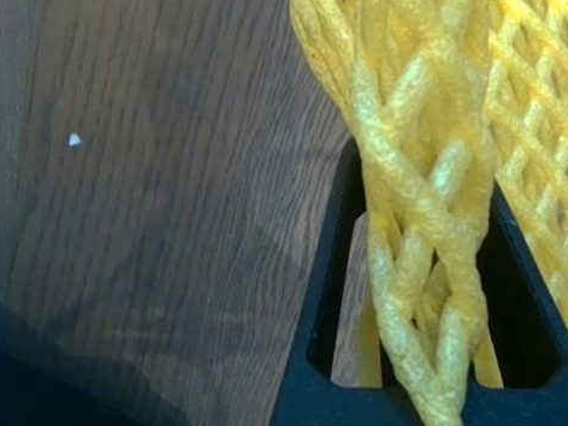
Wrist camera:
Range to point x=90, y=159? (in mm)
463 millimeters
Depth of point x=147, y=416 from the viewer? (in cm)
56.0 centimeters
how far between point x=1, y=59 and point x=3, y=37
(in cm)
1.3 centimeters
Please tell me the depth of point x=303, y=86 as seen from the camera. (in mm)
422 millimeters
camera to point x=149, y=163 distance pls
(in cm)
46.0 centimeters
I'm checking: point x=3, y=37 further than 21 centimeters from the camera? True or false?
true
